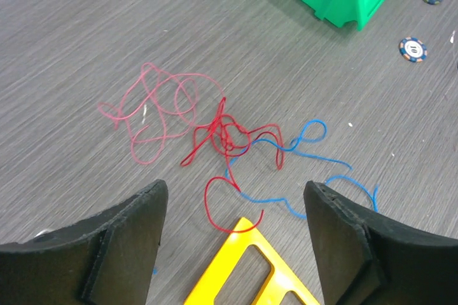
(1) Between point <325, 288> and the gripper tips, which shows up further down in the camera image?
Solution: point <325, 288>
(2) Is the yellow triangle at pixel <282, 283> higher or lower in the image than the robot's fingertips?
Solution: lower
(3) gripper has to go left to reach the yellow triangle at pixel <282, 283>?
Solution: no
